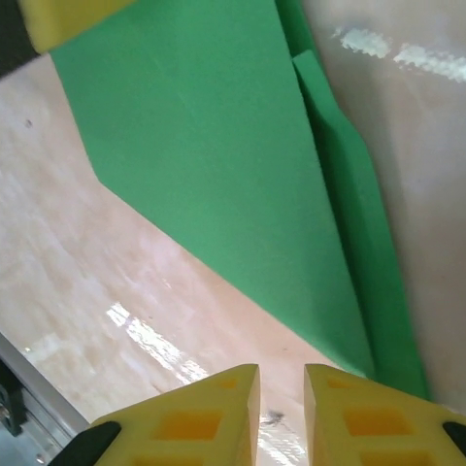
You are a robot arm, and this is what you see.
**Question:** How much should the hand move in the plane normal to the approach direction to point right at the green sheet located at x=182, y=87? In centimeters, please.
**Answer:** left: 2.6 / up: 6.4

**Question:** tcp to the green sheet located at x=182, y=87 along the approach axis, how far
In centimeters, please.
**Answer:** 3.6

